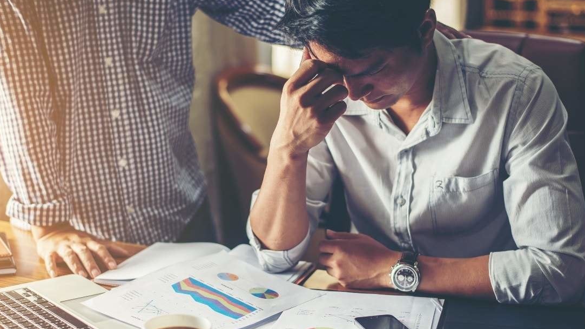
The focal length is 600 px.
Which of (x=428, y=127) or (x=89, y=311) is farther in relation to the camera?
(x=428, y=127)

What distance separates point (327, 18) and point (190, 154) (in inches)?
32.7

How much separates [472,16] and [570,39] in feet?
9.18

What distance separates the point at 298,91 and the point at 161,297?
1.51ft

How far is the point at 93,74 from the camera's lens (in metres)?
1.52

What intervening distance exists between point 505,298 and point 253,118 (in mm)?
2129

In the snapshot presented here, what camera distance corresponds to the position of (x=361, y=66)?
1113 mm

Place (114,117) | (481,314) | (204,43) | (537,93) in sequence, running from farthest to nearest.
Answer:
(204,43)
(114,117)
(537,93)
(481,314)

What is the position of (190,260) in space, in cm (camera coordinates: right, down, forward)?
(-21, 20, 123)

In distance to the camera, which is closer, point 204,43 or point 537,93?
point 537,93

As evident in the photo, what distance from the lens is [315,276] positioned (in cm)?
122

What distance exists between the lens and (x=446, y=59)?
127cm

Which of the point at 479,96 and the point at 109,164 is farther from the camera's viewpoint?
the point at 109,164

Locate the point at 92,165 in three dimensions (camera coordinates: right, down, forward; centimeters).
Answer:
(-52, 0, 154)

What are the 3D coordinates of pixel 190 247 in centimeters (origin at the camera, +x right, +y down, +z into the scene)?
(-23, 18, 133)

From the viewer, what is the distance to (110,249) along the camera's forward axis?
1.30 m

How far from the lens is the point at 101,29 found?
4.97 feet

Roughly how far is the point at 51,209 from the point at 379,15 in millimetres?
848

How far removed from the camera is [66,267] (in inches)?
49.2

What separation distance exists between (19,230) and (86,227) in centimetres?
16

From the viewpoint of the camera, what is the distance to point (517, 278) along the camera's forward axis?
1.06 meters

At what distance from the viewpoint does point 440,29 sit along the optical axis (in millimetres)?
1406

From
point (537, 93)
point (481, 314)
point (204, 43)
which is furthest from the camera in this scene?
point (204, 43)
